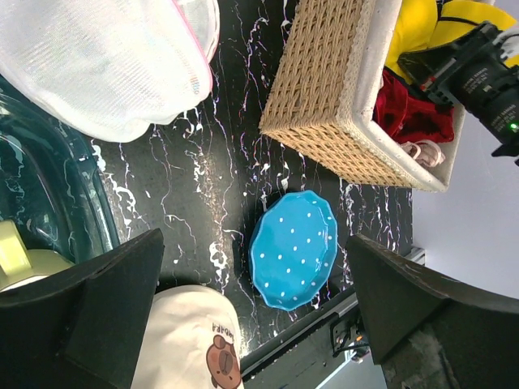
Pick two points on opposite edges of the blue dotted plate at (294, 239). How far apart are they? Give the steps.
Real size ~ 19.4 cm
Opposite edges: (279, 308), (308, 190)
Apparent size = sqrt((308 - 279)**2 + (308 - 190)**2) = 122 px
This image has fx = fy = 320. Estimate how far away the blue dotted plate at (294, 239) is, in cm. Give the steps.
Depth = focal length * real size / apparent size = 320 * 19.4 / 122 = 50.9 cm
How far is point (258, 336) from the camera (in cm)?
51.2
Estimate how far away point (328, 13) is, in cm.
43.0
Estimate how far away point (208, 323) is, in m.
0.364
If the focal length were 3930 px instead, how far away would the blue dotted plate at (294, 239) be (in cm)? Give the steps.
Depth = focal length * real size / apparent size = 3930 * 19.4 / 122 = 624.9 cm
